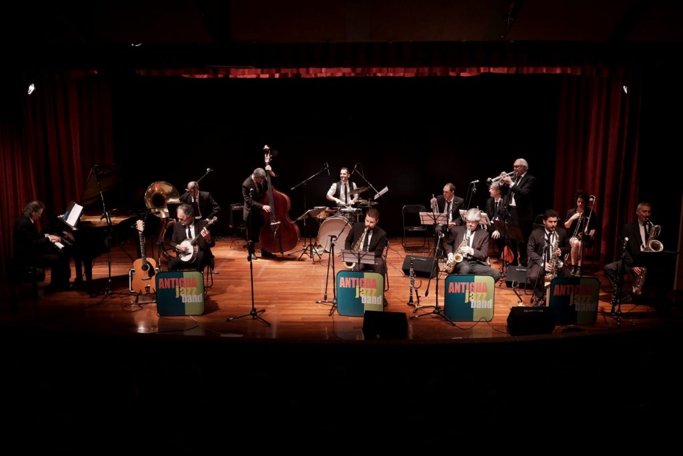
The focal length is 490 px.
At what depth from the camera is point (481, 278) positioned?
5711 mm

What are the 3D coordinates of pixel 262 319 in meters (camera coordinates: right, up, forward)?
(-0.99, -1.14, 6.08)

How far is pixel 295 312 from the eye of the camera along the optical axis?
636 centimetres

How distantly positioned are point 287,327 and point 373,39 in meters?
4.00

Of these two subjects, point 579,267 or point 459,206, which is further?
point 459,206

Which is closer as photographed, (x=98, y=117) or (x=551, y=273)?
(x=551, y=273)

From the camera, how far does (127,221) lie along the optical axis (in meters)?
7.32

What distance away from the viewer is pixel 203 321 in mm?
6000

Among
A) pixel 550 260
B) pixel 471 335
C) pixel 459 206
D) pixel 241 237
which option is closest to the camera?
pixel 471 335

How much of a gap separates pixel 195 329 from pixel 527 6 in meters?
5.76

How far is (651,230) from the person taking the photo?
6660mm

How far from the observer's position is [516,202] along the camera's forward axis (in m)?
8.50

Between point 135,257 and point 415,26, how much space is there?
675cm

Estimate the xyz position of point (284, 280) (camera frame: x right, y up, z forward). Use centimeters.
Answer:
(-92, -85, 789)

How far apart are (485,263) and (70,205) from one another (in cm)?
620

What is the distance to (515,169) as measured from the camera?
855 cm

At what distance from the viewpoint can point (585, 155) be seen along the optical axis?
950 cm

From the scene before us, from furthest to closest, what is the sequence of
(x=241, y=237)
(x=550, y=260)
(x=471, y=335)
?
(x=241, y=237) > (x=550, y=260) > (x=471, y=335)

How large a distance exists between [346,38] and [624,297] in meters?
5.22

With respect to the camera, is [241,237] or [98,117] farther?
[241,237]

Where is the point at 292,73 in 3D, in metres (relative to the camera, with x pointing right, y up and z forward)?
(-0.77, 2.42, 7.60)

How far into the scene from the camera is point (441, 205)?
31.4 feet

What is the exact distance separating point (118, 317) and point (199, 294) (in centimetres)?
110
